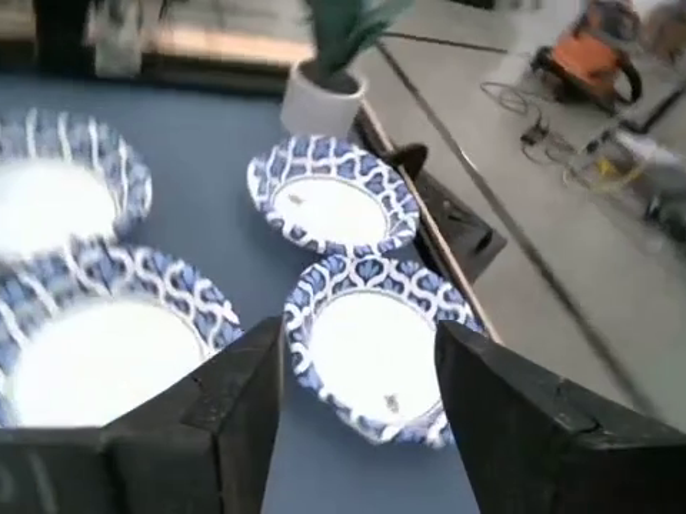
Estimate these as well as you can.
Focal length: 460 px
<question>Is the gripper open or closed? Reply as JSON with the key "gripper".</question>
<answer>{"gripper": "open"}</answer>
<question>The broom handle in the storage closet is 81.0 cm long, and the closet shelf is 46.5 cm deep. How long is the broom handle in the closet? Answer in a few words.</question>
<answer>81.0 cm</answer>
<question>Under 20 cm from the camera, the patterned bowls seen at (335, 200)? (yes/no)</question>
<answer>No</answer>
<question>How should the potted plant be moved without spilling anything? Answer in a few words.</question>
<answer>Hold the pot upright</answer>
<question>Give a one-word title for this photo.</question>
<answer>Tableware</answer>
